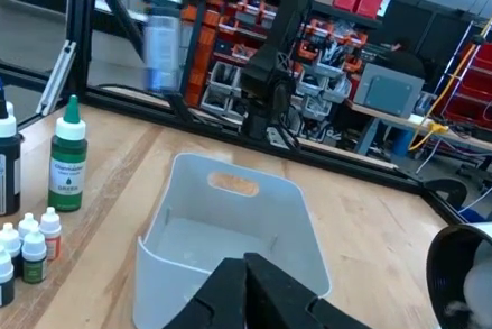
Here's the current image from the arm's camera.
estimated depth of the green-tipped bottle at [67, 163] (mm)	362
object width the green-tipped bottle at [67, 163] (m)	0.03
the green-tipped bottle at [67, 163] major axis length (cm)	12
